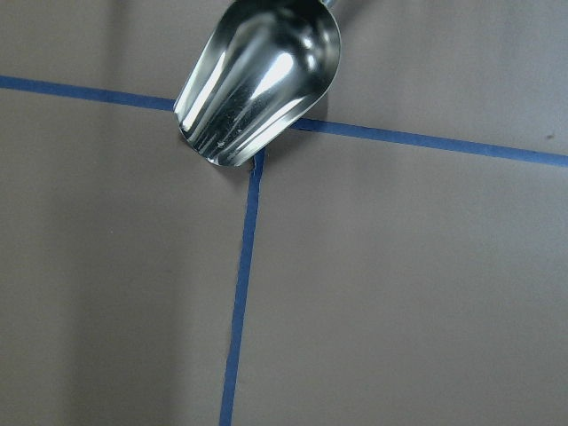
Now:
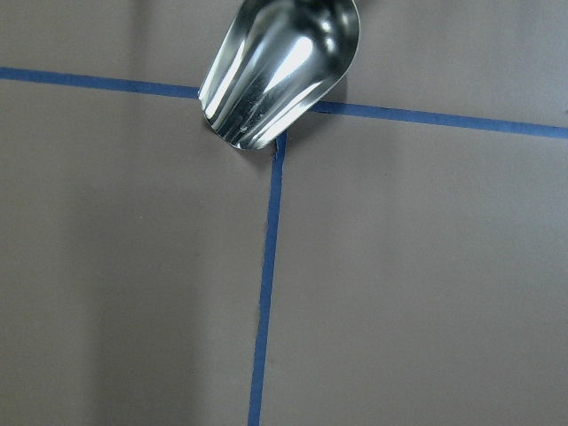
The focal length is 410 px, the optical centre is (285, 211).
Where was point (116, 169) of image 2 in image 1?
[87, 181]
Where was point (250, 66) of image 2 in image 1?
[229, 80]
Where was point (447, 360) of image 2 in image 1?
[421, 384]
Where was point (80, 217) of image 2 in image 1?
[48, 230]
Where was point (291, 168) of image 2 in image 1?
[269, 185]
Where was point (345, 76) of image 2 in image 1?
[327, 93]
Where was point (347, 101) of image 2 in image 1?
[328, 119]
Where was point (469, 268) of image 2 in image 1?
[446, 291]
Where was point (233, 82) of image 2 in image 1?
[211, 95]
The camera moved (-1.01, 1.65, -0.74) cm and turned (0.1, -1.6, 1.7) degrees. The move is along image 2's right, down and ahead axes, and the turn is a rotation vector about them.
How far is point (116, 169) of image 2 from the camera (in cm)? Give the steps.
In image 1: (87, 181)
Lens distortion: small
Without the rotation = (87, 181) rotated by (-0.1, 1.6, -1.7) degrees = (100, 188)
Shift in y = 188 - 169 = 19 px
Pixels from centre = 188 - 211 = -23 px
Depth = (focal length · move down - pixels from centre · move ahead) / shift = (410 · 1.65 - (-23) · (-0.74)) / 19 = (676.5 - 17.02) / 19 = 659.48 / 19 = 34.7 cm
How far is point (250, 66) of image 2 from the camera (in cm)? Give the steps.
In image 1: (229, 80)
Lens distortion: small
Without the rotation = (229, 80) rotated by (-0.1, 1.6, -1.7) degrees = (237, 83)
Shift in y = 83 - 66 = 17 px
Pixels from centre = 83 - 211 = -128 px
Depth = (focal length · move down - pixels from centre · move ahead) / shift = (410 · 1.65 - (-128) · (-0.74)) / 17 = (676.5 - 94.72) / 17 = 581.78 / 17 = 34.2 cm
